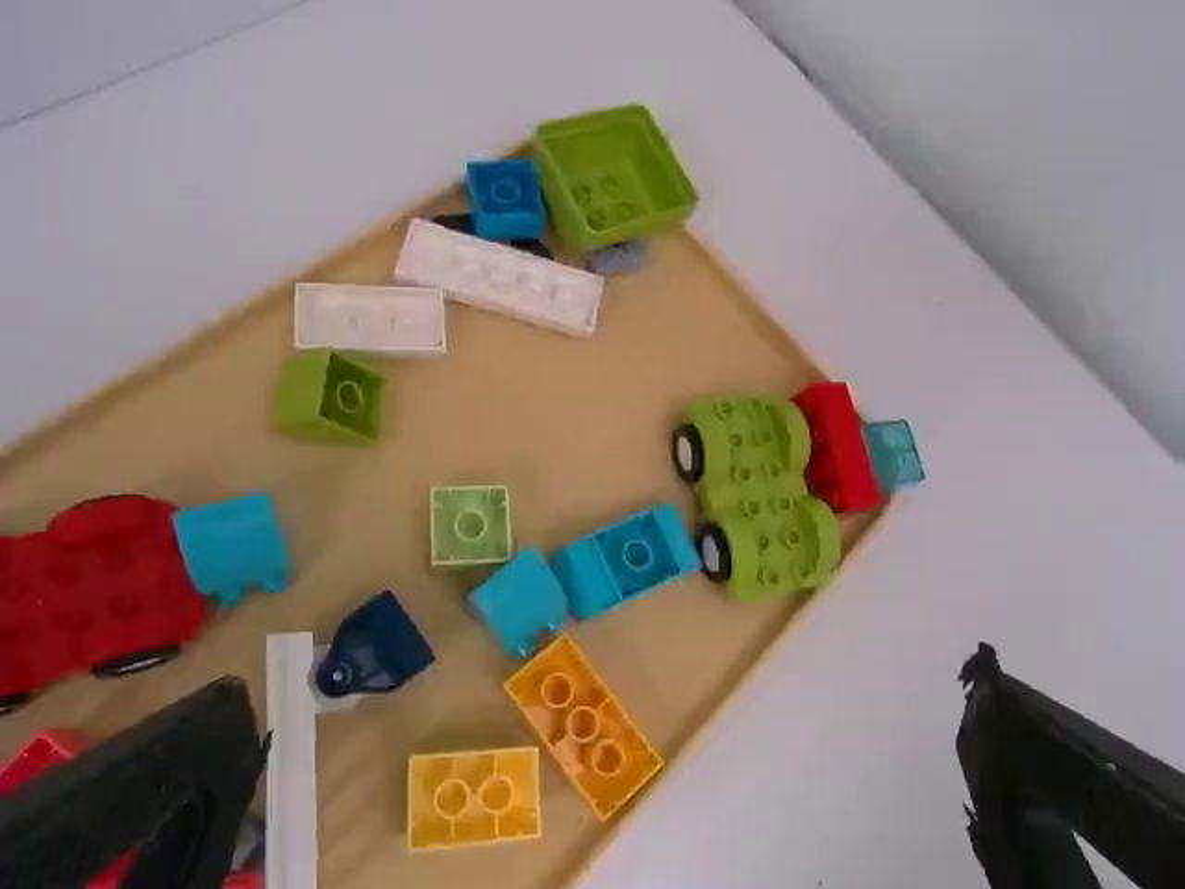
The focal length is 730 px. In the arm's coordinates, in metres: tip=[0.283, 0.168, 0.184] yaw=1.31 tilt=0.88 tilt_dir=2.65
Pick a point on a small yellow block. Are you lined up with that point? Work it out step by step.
Small yellow block: at (558, 689)
Where the gripper would land, going straight down: (470, 736)
Offset right in the image ≈ 0.032 m
Offset up in the image ≈ 0.017 m
Image right, in the arm's axes = (cos(yaw), sin(yaw)) = (cos(1.31), sin(1.31)) = (0.258, 0.966)
Image up, in the arm's axes = (-sin(yaw), cos(yaw)) = (-0.966, 0.258)
Move = offset right × image right + offset up × image up = 0.032 × (0.258, 0.966) + 0.017 × (-0.966, 0.258) = (-0.008, 0.035) m
New position = tip + move = (0.283, 0.168) + (-0.008, 0.035) = (0.275, 0.203) m
Length of the move = √((-0.008)² + 0.035²) = 0.036 m
Lined up (within 0.02 m)? 0.036 ≥ 0.02, so no
